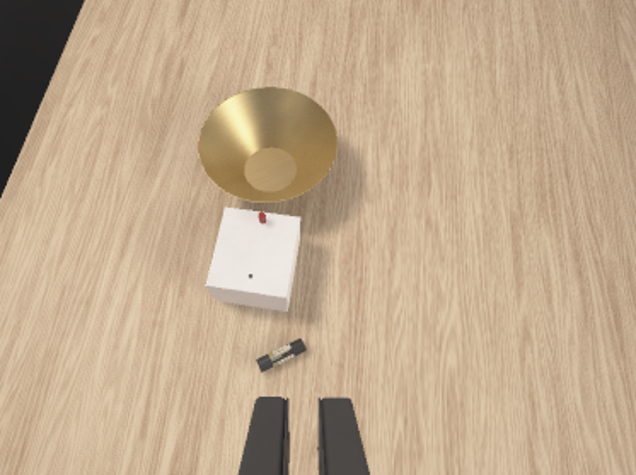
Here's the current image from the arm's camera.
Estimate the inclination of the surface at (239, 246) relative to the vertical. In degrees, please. 90 degrees
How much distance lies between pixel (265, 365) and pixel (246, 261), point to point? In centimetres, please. 10.4 cm
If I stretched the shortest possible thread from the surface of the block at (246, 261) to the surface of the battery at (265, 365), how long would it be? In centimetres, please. 3.2 cm
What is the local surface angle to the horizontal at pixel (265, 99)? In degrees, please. 52 degrees
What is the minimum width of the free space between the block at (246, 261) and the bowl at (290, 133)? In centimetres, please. 0.9 cm
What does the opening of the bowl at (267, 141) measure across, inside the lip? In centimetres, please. 15.1 cm
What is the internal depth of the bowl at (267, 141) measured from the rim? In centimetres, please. 5.3 cm
